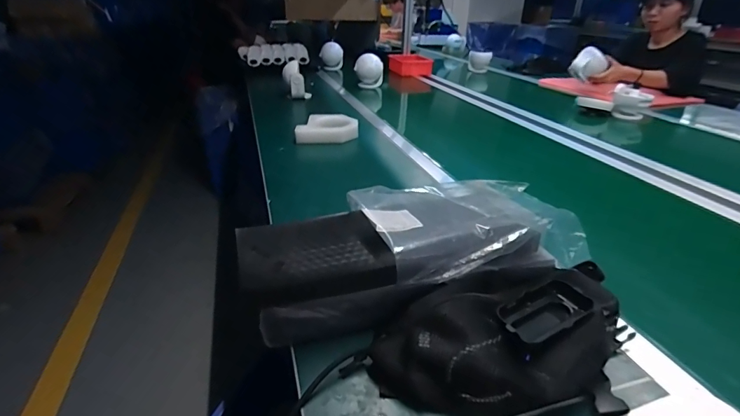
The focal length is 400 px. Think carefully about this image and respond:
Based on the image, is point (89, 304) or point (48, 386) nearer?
point (48, 386)

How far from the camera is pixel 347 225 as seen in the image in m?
0.52

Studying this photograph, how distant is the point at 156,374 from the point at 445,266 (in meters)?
1.83

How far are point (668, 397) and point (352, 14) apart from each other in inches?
88.76

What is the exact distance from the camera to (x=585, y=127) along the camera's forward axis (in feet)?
4.47

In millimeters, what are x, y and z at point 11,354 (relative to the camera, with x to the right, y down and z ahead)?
(-1200, 489, 1343)

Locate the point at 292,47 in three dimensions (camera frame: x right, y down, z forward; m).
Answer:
(-0.387, -0.801, 2.005)

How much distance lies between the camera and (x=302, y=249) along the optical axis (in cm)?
47.1

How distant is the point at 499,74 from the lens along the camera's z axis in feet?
6.72

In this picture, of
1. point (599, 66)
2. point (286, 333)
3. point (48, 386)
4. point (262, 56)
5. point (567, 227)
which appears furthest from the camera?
point (262, 56)

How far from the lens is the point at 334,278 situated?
0.43 m

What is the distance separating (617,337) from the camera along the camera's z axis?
44.4 centimetres

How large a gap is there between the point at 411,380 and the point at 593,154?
0.88 meters

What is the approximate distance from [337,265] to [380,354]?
10.3 cm

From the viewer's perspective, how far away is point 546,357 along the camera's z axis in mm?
379

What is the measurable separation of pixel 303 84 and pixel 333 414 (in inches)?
48.28

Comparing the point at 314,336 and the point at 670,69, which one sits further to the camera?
the point at 670,69

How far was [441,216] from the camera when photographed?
20.72 inches

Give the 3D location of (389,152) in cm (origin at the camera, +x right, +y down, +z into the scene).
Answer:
(5.0, -14.4, 103.9)

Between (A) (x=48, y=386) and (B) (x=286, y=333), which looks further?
(A) (x=48, y=386)

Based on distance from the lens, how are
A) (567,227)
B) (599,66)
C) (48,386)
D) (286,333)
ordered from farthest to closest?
(599,66) > (48,386) > (567,227) > (286,333)

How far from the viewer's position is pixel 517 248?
1.532 feet

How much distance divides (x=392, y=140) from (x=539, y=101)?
3.922 feet
